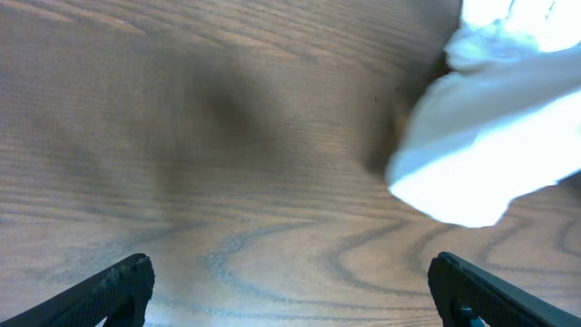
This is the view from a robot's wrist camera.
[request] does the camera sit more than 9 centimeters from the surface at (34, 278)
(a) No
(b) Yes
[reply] b
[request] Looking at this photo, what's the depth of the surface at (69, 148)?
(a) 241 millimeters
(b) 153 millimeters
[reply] a
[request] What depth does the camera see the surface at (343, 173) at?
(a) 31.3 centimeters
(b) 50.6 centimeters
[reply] a
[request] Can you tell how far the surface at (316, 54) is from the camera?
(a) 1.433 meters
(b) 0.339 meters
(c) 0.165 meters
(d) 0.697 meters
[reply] b
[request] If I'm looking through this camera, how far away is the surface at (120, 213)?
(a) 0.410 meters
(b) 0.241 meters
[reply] b
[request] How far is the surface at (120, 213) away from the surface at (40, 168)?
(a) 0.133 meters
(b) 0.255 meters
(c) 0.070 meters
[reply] c
